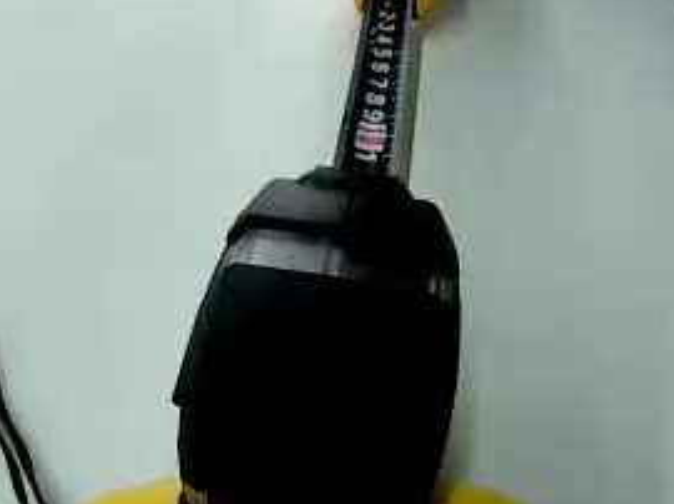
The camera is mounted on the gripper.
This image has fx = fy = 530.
- the case @ column 318, row 370 camera distance (meters): 0.077
- Euclidean distance the point at column 143, row 33 to the case @ column 318, row 370 (meters): 0.247
- nearer the camera, the point at column 121, row 280 or the point at column 315, row 96: point at column 121, row 280
- the point at column 143, row 33 distance from viewpoint (meters): 0.257
- nearer item, the point at column 522, row 175 vs the point at column 645, row 323: point at column 645, row 323
- the point at column 547, row 126 depth value (meters): 0.230
- range to the point at column 595, row 323 (meters): 0.176
